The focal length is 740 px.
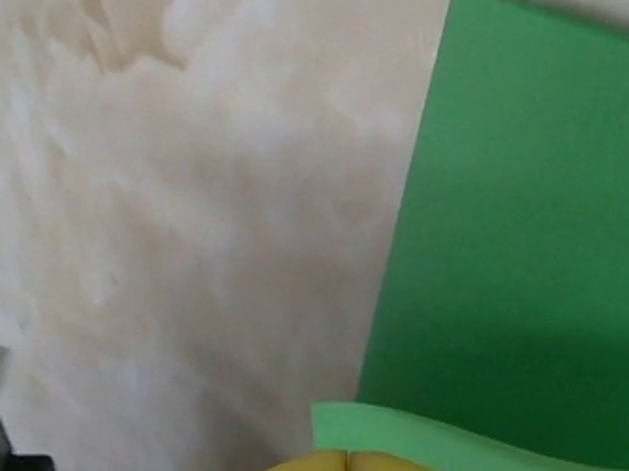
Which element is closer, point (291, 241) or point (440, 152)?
point (440, 152)

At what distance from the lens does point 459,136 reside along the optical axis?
0.115 meters

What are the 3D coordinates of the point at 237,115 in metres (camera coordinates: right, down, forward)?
(-0.016, -0.025, 0.153)

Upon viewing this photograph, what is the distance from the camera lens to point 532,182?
106 mm

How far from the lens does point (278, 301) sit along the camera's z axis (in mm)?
155

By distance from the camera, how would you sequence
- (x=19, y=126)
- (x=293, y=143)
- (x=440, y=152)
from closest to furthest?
(x=440, y=152)
(x=293, y=143)
(x=19, y=126)

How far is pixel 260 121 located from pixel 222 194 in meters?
0.021

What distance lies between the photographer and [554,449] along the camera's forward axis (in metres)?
0.111

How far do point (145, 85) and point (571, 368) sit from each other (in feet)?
0.384

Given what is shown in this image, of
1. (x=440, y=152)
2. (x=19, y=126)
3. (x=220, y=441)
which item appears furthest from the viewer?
(x=19, y=126)

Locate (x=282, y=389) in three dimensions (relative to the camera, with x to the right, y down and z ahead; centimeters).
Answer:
(-0.7, 3.3, 16.0)

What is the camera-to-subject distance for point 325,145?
0.449 ft

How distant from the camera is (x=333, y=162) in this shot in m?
0.136

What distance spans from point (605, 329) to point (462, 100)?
40 mm

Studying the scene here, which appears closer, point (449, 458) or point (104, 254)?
point (449, 458)

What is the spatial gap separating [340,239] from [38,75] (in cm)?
12.1

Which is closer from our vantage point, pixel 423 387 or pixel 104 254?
pixel 423 387

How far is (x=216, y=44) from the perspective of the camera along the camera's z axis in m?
0.154

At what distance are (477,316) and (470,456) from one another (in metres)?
0.023

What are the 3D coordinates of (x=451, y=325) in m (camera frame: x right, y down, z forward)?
(0.023, 0.015, 0.122)

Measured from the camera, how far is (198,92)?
161 mm

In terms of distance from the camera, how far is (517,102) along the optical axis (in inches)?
4.18

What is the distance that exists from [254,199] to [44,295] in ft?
0.368
